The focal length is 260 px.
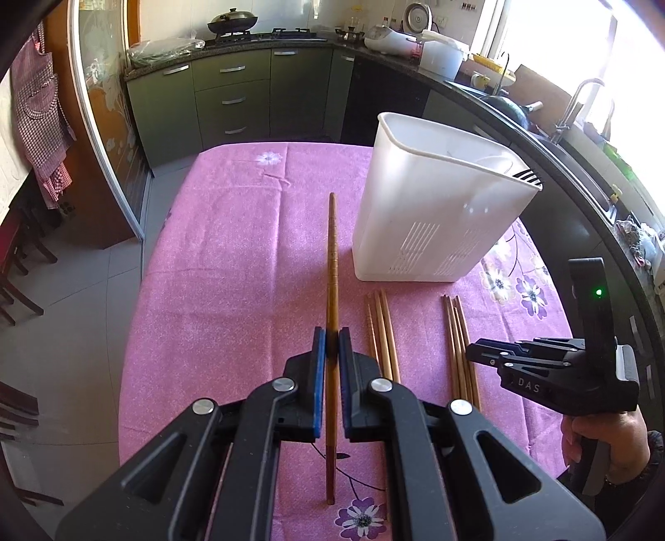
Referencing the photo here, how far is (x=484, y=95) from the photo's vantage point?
0.809 meters

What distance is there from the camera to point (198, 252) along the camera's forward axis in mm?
265

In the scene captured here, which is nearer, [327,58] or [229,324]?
[229,324]

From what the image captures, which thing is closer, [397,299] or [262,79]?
[397,299]

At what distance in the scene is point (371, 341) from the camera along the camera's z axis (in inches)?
9.09

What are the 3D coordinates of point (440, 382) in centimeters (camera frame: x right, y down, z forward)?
(10.7, 10.6, 21.6)

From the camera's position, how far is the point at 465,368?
0.223 m

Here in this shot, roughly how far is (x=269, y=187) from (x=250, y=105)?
1.436m

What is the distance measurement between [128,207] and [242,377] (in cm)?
123.9

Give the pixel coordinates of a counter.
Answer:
(601, 220)

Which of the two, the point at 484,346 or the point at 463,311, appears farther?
the point at 463,311

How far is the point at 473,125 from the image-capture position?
0.670 m

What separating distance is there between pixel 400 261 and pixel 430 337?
0.086 meters

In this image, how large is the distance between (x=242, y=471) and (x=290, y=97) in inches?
71.63

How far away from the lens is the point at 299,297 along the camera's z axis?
250mm

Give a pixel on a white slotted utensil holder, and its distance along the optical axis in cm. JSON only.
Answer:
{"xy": [437, 217], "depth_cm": 18.3}

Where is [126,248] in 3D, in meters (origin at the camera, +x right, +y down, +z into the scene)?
(-1.111, -0.134, 1.066)

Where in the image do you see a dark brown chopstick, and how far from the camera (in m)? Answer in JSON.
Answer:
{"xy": [333, 258], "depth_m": 0.150}

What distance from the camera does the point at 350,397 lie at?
75mm

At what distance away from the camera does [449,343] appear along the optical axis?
9.41 inches
